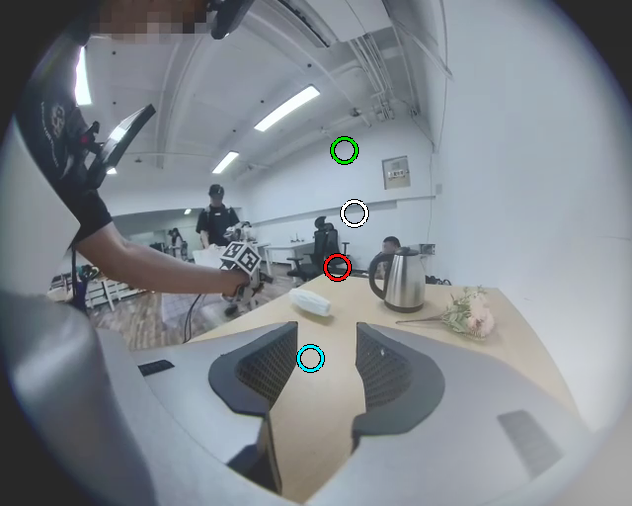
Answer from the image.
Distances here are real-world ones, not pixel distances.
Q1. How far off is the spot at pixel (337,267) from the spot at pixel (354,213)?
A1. 1.27 meters

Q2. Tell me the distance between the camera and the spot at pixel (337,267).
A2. 3.41 meters

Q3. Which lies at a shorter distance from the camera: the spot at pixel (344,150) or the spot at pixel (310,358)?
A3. the spot at pixel (310,358)

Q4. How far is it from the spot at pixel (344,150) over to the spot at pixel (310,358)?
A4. 3.36 meters

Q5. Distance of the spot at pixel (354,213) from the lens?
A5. 2.94 meters

